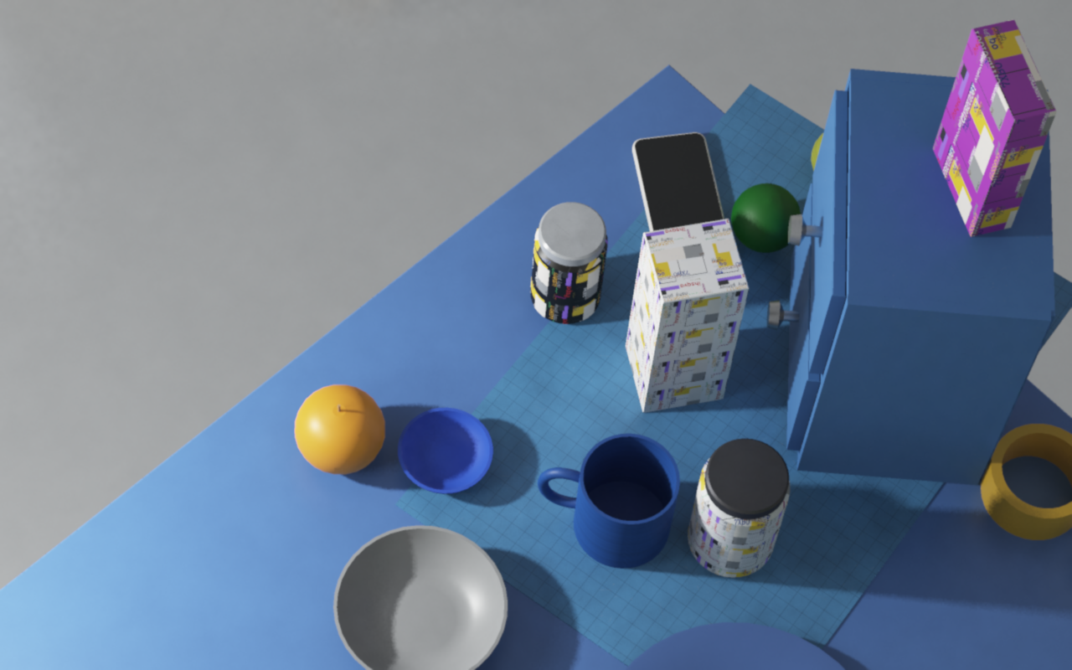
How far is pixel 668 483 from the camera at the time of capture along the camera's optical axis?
2.37 m

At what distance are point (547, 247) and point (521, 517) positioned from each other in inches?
9.70

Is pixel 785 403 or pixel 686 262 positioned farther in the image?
pixel 785 403

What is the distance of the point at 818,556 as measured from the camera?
94.59 inches

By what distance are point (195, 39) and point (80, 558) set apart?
1.22 m

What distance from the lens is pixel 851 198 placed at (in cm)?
221.6

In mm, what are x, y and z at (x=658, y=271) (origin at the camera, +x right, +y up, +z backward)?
(106, 55, -2293)

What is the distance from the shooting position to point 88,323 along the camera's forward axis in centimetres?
323.7

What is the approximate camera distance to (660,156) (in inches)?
101.99

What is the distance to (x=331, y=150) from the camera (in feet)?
11.06

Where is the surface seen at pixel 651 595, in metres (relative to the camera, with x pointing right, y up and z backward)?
(0.103, -0.234, -2.377)

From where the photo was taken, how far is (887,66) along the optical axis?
347.3 centimetres

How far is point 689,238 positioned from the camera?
2.31 metres

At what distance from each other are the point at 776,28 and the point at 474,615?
4.482 ft

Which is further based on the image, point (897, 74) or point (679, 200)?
point (679, 200)

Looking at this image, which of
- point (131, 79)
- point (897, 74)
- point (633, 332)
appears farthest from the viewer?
point (131, 79)

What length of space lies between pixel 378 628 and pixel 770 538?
1.171 feet
